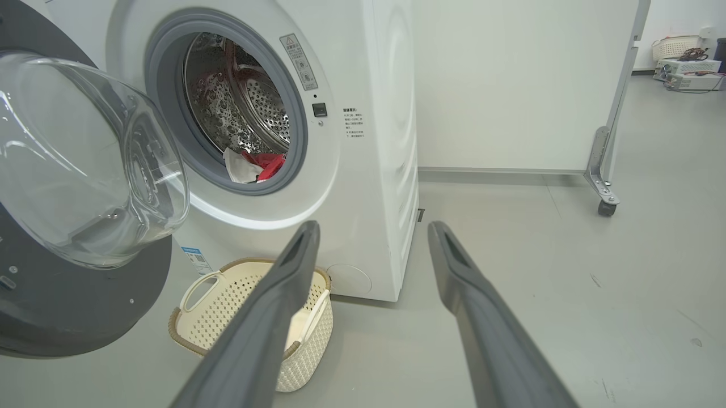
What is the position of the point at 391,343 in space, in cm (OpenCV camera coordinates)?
(6.0, 25.4, 61.0)

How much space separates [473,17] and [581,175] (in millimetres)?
724

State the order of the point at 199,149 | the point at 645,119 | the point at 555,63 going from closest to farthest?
the point at 199,149 → the point at 555,63 → the point at 645,119

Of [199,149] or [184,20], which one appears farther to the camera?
[199,149]

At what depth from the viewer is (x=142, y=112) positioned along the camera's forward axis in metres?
0.403

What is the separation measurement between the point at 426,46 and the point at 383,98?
0.561 m

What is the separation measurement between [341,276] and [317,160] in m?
0.283

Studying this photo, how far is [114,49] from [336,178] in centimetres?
46.0

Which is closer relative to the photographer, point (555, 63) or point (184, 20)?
point (184, 20)

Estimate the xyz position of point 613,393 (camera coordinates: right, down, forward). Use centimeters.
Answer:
(44.1, 29.3, 47.1)

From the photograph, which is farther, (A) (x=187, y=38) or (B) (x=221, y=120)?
(B) (x=221, y=120)

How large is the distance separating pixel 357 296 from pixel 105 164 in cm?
52.6

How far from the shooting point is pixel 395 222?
0.570 meters

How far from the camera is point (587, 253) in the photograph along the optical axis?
749 mm

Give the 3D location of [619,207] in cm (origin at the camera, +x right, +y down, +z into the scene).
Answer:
(84.0, -6.5, 89.1)

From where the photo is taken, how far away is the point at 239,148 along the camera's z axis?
68.1 cm

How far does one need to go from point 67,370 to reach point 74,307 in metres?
0.600

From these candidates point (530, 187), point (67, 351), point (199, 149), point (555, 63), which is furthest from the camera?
point (530, 187)

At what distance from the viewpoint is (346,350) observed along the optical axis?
60.9 centimetres

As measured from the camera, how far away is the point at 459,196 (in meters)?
1.060

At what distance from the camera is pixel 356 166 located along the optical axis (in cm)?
47.0

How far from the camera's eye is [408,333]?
0.624m

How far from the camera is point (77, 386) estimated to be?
0.605 m
